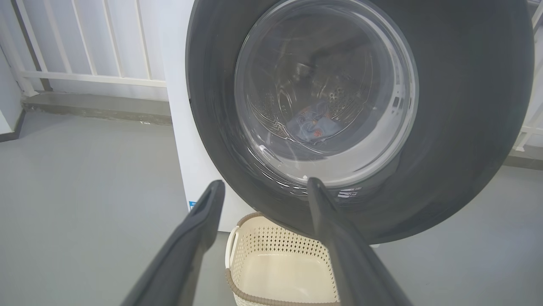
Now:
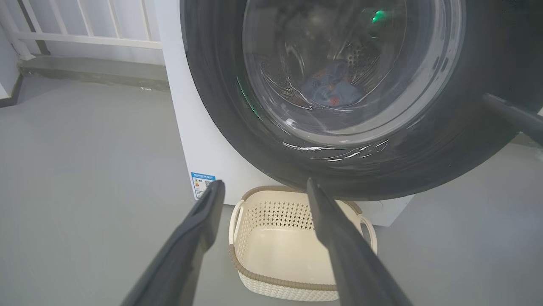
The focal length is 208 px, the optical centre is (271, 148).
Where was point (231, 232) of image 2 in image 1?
[227, 257]
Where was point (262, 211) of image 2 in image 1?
[256, 237]
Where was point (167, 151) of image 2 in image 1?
[165, 182]
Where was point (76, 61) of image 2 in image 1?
[79, 97]
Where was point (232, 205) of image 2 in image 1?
[227, 232]
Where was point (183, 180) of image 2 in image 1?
[180, 209]
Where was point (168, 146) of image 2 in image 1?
[165, 177]
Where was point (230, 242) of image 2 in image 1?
[227, 266]
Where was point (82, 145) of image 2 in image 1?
[82, 178]
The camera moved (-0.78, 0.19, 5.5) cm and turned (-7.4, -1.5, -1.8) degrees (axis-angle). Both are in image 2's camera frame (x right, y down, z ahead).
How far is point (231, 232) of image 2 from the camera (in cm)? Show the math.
Match in image 1: (227, 257)
Lens distortion: small
Corrected for the turn = (227, 257) rotated by (7.4, 1.5, 1.8) degrees = (232, 223)
Parallax in y = 223 - 232 = -9 px, too small to triangulate
Depth ~ 39.3 cm
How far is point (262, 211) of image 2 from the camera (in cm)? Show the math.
Match in image 1: (256, 237)
Lens distortion: small
Corrected for the turn = (256, 237) rotated by (7.4, 1.5, 1.8) degrees = (260, 206)
Parallax in y = 206 - 211 = -5 px, too small to triangulate
Depth ~ 54.1 cm
